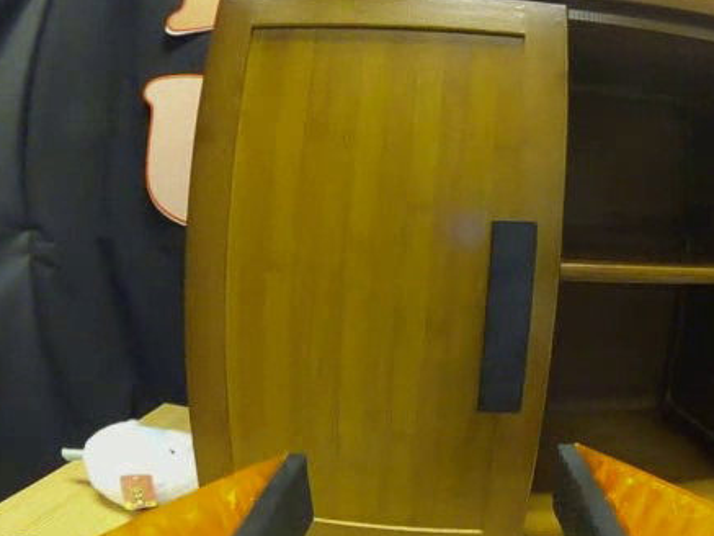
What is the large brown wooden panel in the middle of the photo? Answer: a cabinet door
Of the spot at 100,221 and the spot at 347,276, which lies nearer to the camera? Use a full sentence. Answer: When the spot at 100,221 and the spot at 347,276 are compared by distance to the camera, the closer is the spot at 347,276.
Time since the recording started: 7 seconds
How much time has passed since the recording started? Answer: 7 seconds have passed since the recording started.
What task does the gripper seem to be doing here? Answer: opening or closing a cabinet
Tell me the distance from the viewpoint to the dark vertical handle at 507,316. Give it in metres. Roughly is fine. Use a full sentence. Answer: The dark vertical handle at 507,316 is at a depth of 0.34 m.
For this image, determine the depth of the spot at 298,464. Give it in metres. Roughly is fine. Use a full sentence. Answer: Measured from the camera, the spot at 298,464 is 0.15 m away.
With the spot at 551,200 as zero, what's the depth of the small white soft toy at 136,463 in metres? Roughly is fine. Use a full sentence. Answer: The distance from the camera to the small white soft toy at 136,463 exceeds that to the spot at 551,200 by 0.17 m.
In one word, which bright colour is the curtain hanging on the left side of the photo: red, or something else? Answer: Black
